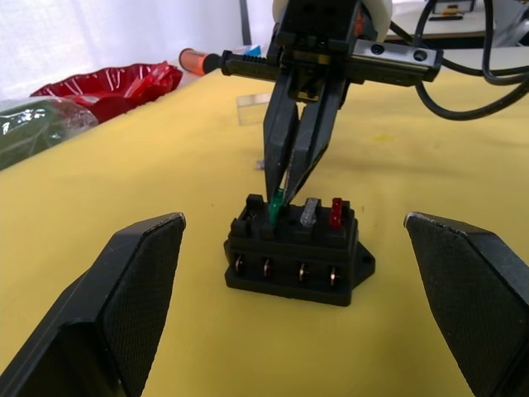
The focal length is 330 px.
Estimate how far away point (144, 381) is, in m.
0.071
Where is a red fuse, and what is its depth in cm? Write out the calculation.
Position in the image: (335, 221)
Edge pixels: (335, 198), (335, 229)
Size in pixels = 229 - 198 = 31 px
True size ≈ 1.4 cm
Distance = focal length × true size / size in pixels = 330 × 1.4 / 31 = 14.9 cm
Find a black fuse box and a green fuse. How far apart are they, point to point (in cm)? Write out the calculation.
Black fuse box: at (315, 262), depth ≈ 15.5 cm
Green fuse: at (276, 203), depth ≈ 16.3 cm
Difference in the image plane ≈ 3.3 cm
Depth difference = 16.3 - 15.5 = 0.8 cm
Straight-line distance = √(difference in the image plane² + depth difference²) = √(3.3² + 0.8²) = 3.4 cm
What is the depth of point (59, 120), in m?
0.401
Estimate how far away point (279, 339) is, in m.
0.139
